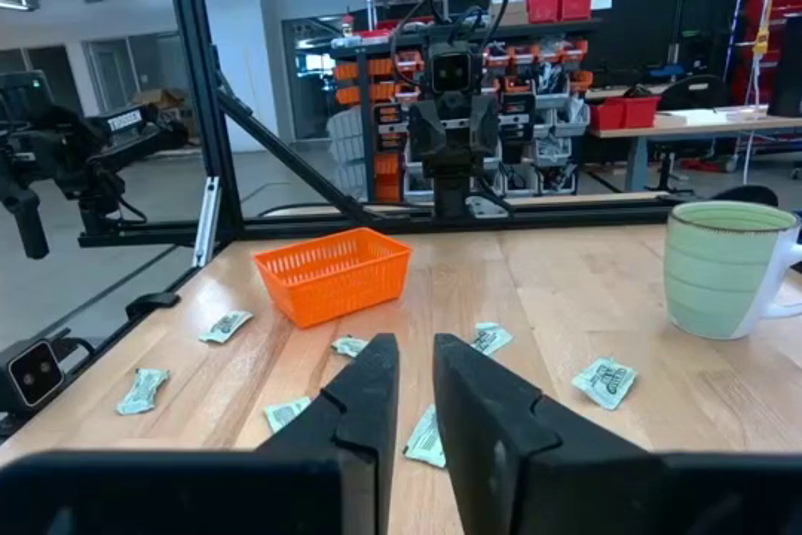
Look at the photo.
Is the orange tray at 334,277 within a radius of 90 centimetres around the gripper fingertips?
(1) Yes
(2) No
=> (1)
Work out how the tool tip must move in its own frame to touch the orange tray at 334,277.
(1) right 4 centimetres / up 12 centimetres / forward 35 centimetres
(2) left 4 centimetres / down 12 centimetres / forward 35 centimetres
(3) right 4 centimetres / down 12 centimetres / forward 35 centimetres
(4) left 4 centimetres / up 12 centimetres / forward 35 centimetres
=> (2)
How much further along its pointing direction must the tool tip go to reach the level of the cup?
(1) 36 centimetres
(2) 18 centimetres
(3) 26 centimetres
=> (3)
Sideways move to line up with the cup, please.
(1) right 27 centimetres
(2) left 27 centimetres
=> (1)
